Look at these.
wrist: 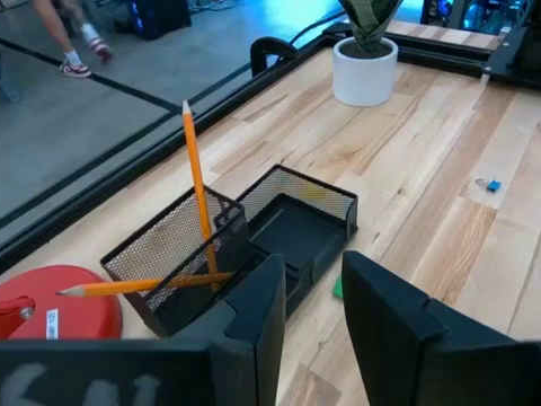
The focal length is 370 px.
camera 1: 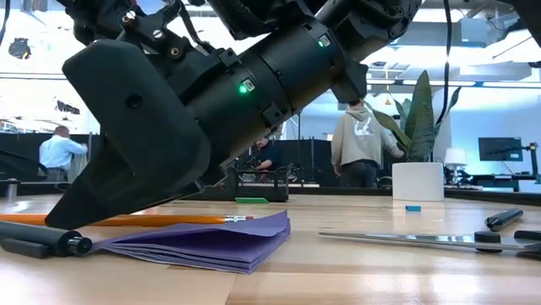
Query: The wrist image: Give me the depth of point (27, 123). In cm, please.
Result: Approx. 234 cm
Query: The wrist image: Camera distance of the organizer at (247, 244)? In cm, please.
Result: Approx. 33 cm
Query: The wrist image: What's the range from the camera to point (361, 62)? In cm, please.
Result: Approx. 52 cm
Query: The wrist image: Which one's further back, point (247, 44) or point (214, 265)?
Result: Point (247, 44)
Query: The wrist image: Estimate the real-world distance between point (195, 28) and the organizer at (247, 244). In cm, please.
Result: Approx. 337 cm
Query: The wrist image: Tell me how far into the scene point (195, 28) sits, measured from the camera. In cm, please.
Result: Approx. 324 cm
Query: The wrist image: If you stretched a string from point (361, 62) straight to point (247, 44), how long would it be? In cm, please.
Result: Approx. 260 cm
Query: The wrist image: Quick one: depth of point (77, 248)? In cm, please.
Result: Approx. 41 cm
